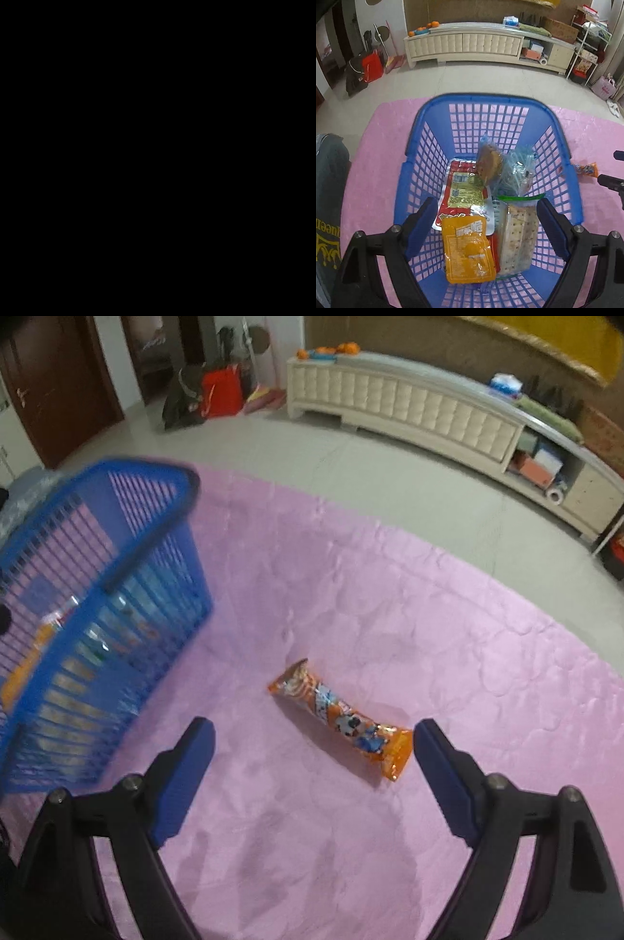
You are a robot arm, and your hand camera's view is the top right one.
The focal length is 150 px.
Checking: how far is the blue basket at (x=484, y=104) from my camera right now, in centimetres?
approx. 18.5 cm
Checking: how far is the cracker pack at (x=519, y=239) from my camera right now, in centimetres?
approx. 15.1 cm
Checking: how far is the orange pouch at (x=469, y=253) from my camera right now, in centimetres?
approx. 14.6 cm
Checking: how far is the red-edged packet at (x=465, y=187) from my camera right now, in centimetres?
approx. 23.1 cm
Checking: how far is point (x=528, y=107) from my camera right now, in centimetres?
approx. 18.2 cm
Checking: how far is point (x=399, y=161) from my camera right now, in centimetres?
approx. 27.7 cm
